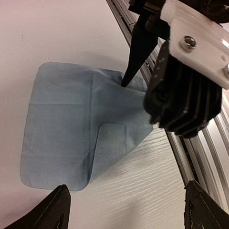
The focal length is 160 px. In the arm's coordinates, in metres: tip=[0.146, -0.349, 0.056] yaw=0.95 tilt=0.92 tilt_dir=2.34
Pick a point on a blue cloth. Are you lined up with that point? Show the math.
Blue cloth: at (64, 124)
Going straight down, the gripper lands at: (108, 192)
Error right in the image ≈ -0.046 m
Error up in the image ≈ 0.063 m
Image right, in the arm's axes = (cos(yaw), sin(yaw)) = (cos(0.95), sin(0.95)) = (0.582, 0.813)
Image up, in the arm's axes = (-sin(yaw), cos(yaw)) = (-0.813, 0.582)
Move = error right × image right + error up × image up = -0.046 × (0.582, 0.813) + 0.063 × (-0.813, 0.582) = (-0.078, -0.001) m
Target = tip + move = (0.146, -0.349) + (-0.078, -0.001) = (0.068, -0.350) m
Length of the move = √((-0.078)² + (-0.001)²) = 0.078 m
Lined up (within 0.02 m)? 0.078 ≥ 0.02, so no
